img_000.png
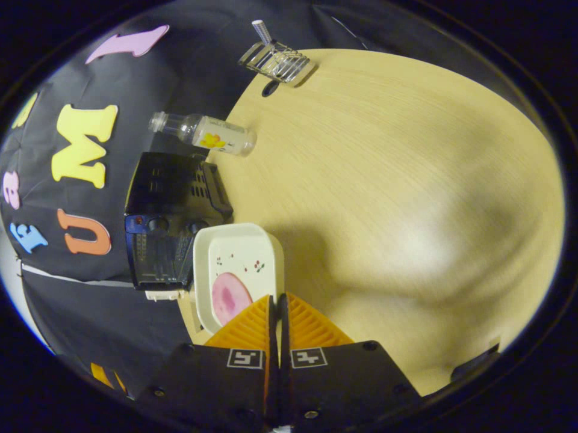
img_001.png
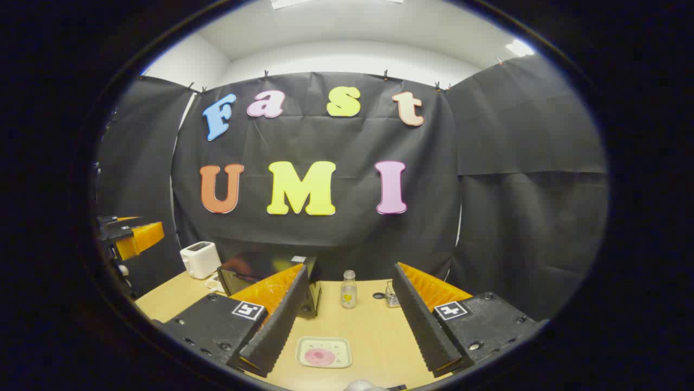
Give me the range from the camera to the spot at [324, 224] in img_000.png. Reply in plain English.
8.2 inches or so.
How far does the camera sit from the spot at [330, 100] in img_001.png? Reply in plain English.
Approximately 36.5 inches.
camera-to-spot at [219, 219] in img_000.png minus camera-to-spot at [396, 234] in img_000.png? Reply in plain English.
The spot at [219, 219] in img_000.png is 7.1 inches farther back.
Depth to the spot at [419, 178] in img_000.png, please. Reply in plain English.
Depth: 5.3 inches.
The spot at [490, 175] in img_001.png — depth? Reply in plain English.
Close to 27.4 inches.
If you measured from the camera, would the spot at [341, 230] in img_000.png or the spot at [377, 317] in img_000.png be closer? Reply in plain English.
Going with the spot at [377, 317] in img_000.png.
